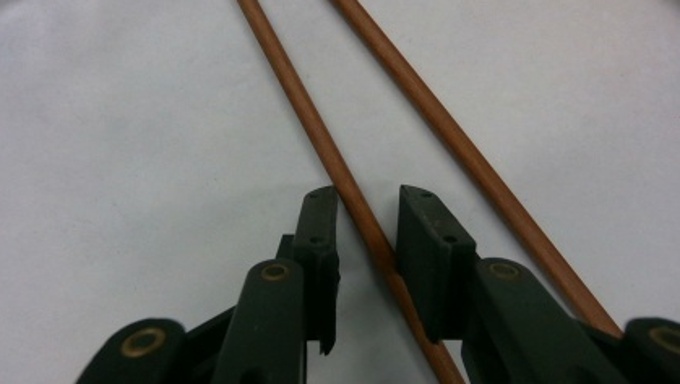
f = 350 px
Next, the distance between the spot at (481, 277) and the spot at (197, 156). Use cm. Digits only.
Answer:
8.8
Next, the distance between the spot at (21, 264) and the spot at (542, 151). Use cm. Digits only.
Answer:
16.7
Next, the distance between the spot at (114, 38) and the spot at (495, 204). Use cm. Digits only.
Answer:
13.0
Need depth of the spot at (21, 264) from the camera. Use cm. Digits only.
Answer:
10.8
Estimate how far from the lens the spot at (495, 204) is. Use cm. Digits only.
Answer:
11.1
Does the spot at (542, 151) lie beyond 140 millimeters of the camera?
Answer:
no
